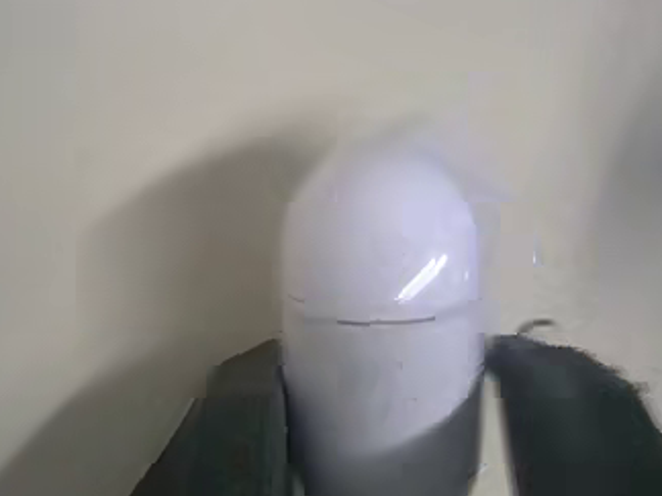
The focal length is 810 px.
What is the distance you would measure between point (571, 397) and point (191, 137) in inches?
2.41

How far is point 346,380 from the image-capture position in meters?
0.076

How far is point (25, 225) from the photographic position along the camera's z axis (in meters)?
0.088

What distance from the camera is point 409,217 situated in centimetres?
7.7

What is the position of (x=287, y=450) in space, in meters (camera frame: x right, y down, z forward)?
(-0.004, 0.019, 0.073)

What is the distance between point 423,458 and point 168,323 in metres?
0.036

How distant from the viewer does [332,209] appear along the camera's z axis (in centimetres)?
7.6

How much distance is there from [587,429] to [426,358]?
0.016m

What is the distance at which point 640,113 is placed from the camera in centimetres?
27.7

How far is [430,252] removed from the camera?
7.6cm

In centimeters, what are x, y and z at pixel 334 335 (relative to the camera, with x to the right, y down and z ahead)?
(0.0, 0.8, 7.5)

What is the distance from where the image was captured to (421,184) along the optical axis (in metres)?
0.080

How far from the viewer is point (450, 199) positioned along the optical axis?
0.269ft

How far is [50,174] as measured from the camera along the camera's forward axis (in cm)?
9.2

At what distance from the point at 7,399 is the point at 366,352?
3.7 cm

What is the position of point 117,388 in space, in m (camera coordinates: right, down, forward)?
(-0.024, 0.016, 0.091)

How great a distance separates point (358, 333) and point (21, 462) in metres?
0.038
